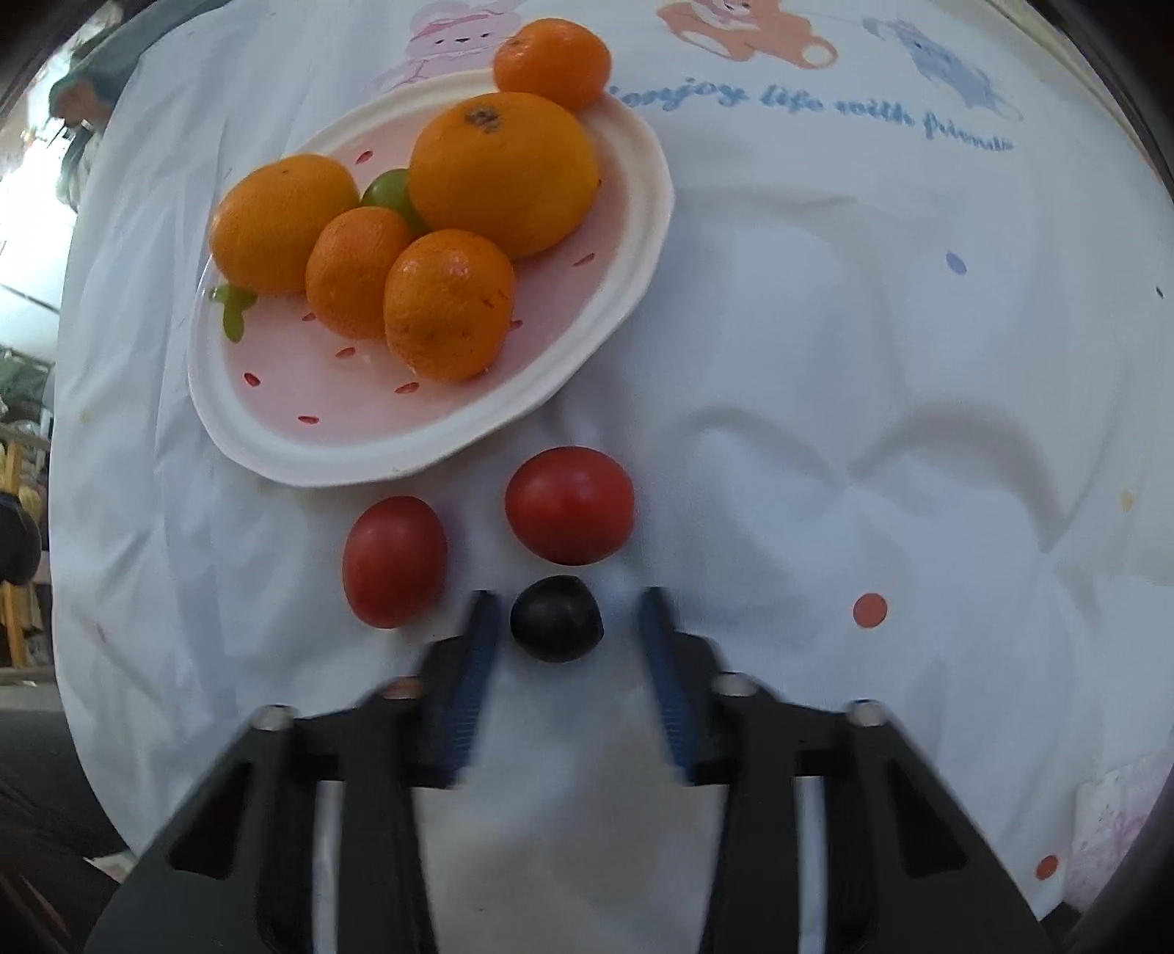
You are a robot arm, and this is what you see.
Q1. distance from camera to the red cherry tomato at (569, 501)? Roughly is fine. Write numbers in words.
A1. Eleven centimetres.

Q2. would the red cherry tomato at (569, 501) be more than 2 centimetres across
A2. Yes.

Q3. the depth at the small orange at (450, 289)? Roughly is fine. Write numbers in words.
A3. Eleven centimetres.

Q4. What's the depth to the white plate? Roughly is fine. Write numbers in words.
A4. Fourteen centimetres.

